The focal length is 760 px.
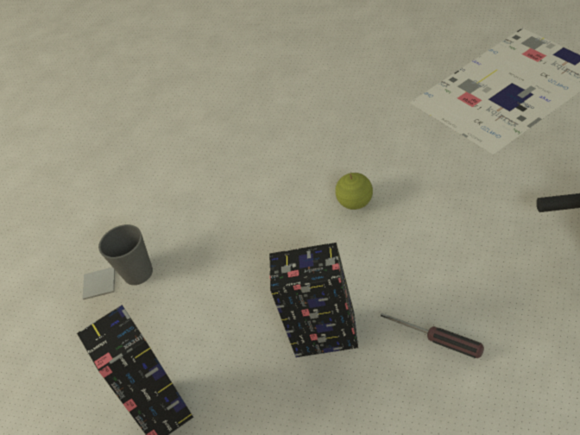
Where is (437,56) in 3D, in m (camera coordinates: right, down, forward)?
(0.288, -0.315, 1.487)

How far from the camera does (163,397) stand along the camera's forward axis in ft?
3.270

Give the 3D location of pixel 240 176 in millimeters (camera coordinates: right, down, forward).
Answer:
(-89, -73, 1370)

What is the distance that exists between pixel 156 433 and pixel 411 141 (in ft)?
2.143

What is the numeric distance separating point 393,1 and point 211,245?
2.393 feet

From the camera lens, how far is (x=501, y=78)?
1.401m

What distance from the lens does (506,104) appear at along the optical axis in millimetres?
1352

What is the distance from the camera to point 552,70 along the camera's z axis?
138.8 centimetres

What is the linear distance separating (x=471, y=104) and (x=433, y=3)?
35.0cm

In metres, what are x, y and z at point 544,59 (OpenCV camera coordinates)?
(0.475, -0.296, 1.415)

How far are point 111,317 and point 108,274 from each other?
0.324 metres

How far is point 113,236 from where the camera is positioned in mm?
1231

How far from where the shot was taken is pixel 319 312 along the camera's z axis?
1.011 metres

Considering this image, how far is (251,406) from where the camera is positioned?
3.445 ft

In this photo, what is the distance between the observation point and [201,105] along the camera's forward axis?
153.6cm

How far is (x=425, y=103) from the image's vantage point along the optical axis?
55.13 inches
